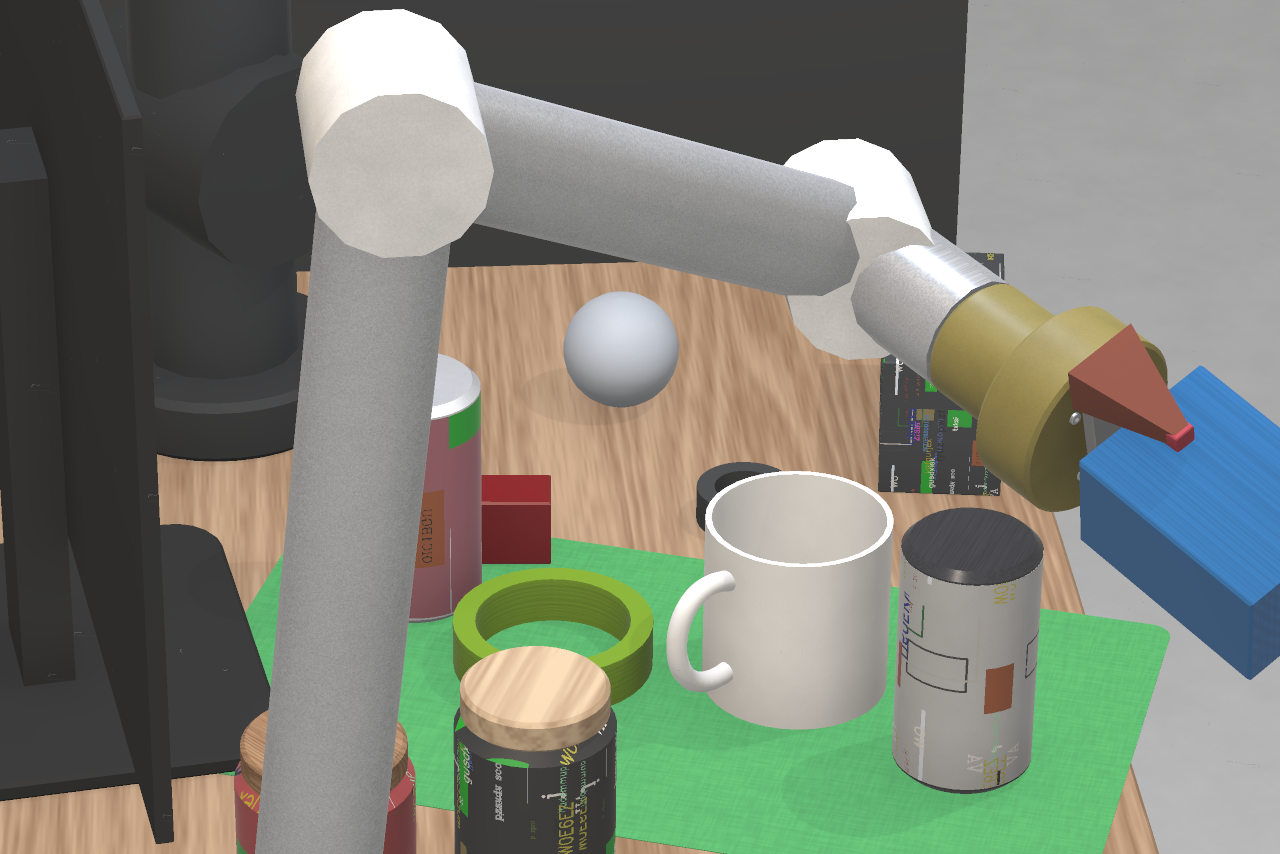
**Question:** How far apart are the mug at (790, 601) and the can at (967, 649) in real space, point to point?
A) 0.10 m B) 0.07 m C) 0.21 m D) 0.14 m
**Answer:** A

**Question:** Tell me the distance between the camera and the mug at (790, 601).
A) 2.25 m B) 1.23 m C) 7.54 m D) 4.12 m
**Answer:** A

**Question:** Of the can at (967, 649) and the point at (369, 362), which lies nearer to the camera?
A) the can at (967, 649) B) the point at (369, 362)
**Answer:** B

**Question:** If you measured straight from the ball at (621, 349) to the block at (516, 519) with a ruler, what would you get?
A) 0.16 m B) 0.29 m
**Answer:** A

